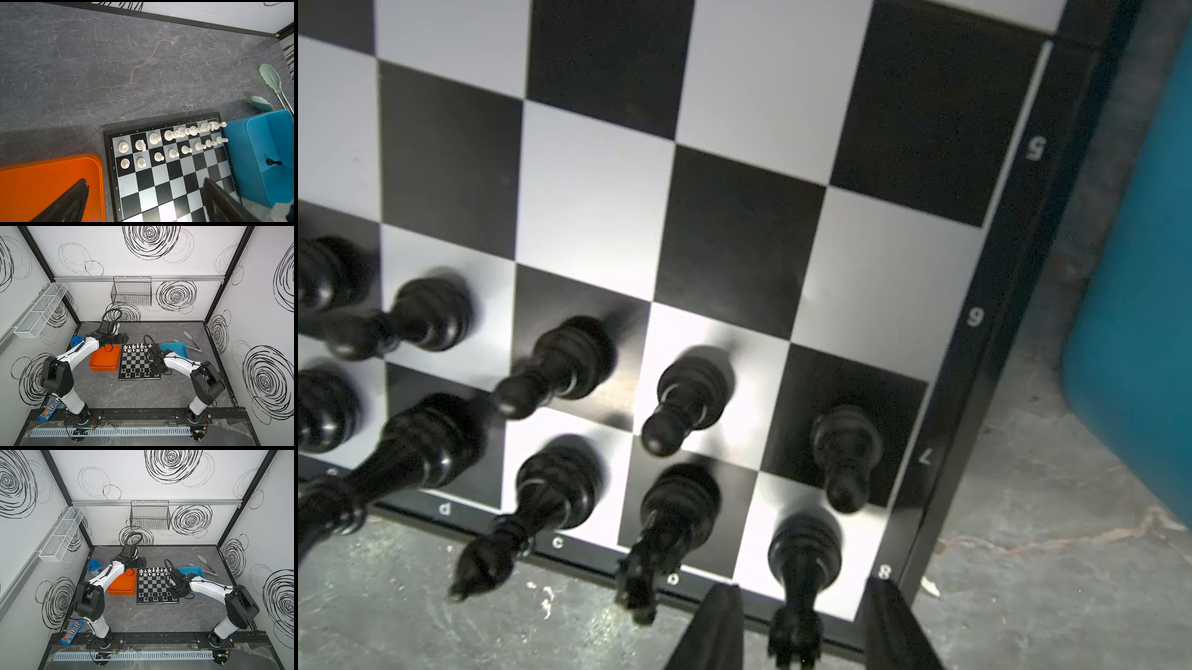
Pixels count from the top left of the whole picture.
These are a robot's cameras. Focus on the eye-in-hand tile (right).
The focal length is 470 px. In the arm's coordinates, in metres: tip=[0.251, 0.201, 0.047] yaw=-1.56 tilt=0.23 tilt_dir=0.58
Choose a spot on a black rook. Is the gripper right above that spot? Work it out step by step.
Black rook: at (802, 552)
Where the gripper would land: (795, 603)
Error right in the picture ≈ 0.000 m
Error up in the picture ≈ 0.000 m
Picture right, in the arm's axes = (cos(yaw), sin(yaw)) = (cos(-1.56), sin(-1.56)) = (0.011, -1.000)
Picture up, in the arm's axes = (-sin(yaw), cos(yaw)) = (1.000, 0.011)
Move = error right × picture right + error up × picture up = 0.000 × (0.011, -1.000) + 0.000 × (1.000, 0.011) = (0.000, 0.000) m
Goal = tip + move = (0.251, 0.201) + (0.000, 0.000) = (0.251, 0.201) m
Length of the move = √(0.000² + 0.000²) = 0.000 m
Lined up (within 0.02 m)? 0.000 < 0.02, so yes
